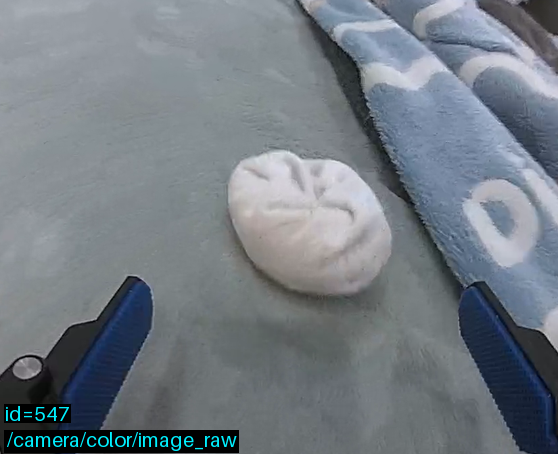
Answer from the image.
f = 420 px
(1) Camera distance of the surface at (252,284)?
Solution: The surface at (252,284) sits about 16.6 centimeters away.
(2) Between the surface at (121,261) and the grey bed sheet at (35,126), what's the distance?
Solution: It's about 9.5 centimeters.
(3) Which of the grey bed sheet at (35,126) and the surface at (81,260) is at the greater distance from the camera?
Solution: the grey bed sheet at (35,126)
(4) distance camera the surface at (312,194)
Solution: Depth: 15.4 centimeters.
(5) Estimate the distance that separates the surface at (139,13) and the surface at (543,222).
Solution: It's about 33.4 centimeters.
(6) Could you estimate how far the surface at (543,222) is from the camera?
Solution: The camera is 17.8 centimeters from the surface at (543,222).
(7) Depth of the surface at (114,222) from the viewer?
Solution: 16.5 centimeters, roughly.
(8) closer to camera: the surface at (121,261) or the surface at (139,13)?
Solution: Looks like the surface at (121,261).
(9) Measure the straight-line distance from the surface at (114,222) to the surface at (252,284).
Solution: Around 6.3 centimeters.
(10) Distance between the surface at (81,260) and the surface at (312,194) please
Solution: About 9.2 centimeters.
